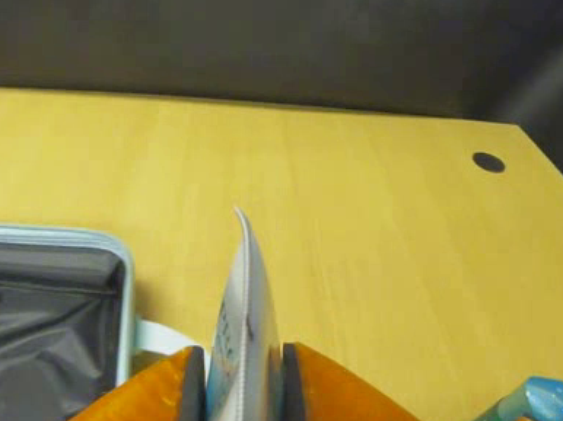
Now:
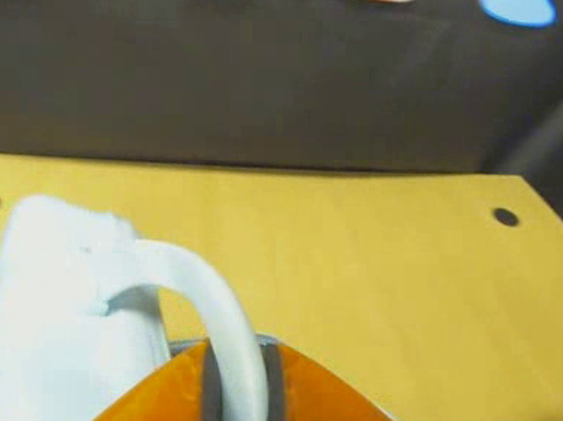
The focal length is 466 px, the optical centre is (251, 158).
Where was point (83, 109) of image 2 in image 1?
[33, 38]
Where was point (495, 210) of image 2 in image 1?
[476, 154]
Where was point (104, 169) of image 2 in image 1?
[56, 99]
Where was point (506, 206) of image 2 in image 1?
[491, 151]
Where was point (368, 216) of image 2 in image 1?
[315, 148]
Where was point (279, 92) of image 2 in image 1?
[217, 15]
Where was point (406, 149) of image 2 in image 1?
[370, 82]
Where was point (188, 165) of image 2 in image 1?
[137, 96]
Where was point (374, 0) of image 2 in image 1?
out of view
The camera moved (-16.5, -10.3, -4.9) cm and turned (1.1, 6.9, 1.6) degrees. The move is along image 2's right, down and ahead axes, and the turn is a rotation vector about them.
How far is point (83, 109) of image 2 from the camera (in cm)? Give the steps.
Match in image 1: (33, 38)
Lens distortion: too large to triangulate
Estimated depth ≈ 62.9 cm
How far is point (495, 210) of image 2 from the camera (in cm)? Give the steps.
Match in image 1: (476, 154)
Lens distortion: too large to triangulate
Estimated depth ≈ 72.8 cm
